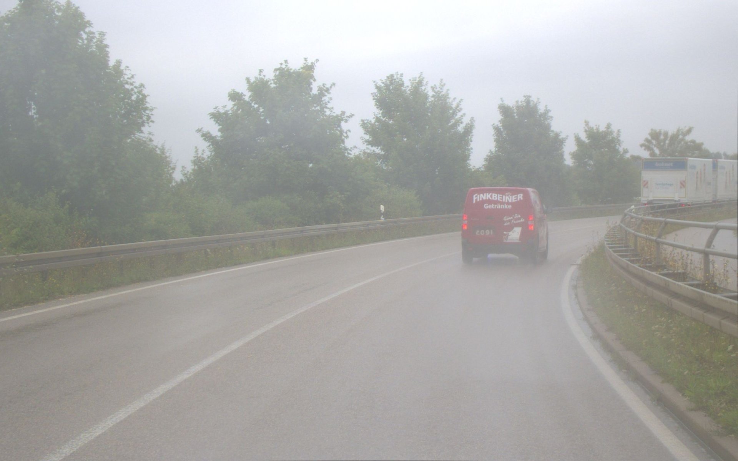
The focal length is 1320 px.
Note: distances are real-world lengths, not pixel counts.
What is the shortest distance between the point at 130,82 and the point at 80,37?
1592mm

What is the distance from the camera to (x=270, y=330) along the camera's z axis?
15560 millimetres

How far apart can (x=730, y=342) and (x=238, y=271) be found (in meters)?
17.8

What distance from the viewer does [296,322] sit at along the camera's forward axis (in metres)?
16.9

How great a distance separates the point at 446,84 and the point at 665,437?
5995 centimetres

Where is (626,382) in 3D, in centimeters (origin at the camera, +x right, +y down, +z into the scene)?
(230, 138, 1166)

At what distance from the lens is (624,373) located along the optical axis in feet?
39.7

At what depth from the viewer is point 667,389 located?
10539mm

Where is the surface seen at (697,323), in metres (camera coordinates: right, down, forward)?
(3.16, 0.93, 12.58)

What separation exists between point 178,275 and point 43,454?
19241mm

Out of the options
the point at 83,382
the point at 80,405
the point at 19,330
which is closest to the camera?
the point at 80,405

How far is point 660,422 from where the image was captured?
925 centimetres

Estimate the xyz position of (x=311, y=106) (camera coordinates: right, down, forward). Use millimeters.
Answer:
(-2139, -4577, 51056)

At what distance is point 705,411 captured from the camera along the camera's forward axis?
915 cm

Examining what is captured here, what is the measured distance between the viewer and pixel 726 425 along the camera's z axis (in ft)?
28.3

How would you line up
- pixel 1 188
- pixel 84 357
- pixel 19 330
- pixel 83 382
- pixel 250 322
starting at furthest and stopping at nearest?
pixel 1 188 → pixel 250 322 → pixel 19 330 → pixel 84 357 → pixel 83 382

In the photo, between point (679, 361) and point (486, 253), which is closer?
point (679, 361)

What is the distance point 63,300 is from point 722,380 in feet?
41.8

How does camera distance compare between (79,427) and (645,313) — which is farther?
(645,313)

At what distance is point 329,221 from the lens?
4855cm

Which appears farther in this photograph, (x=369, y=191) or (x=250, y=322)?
(x=369, y=191)

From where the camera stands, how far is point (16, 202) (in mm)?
29151

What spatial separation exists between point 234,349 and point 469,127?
5582cm
